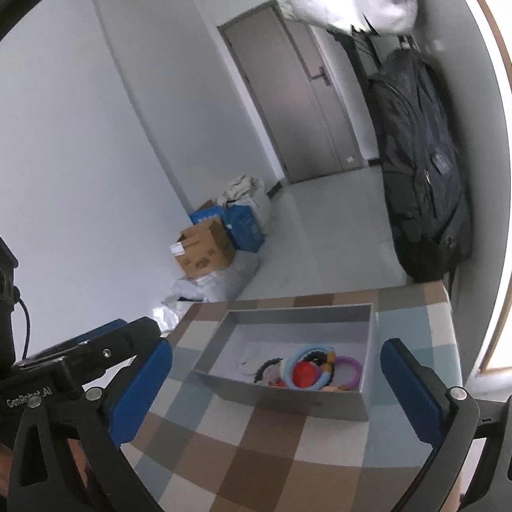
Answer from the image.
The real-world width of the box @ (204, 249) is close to 12 inches.
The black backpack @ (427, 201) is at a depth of 14 inches.
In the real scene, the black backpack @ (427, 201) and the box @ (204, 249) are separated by 41 inches, point to point.
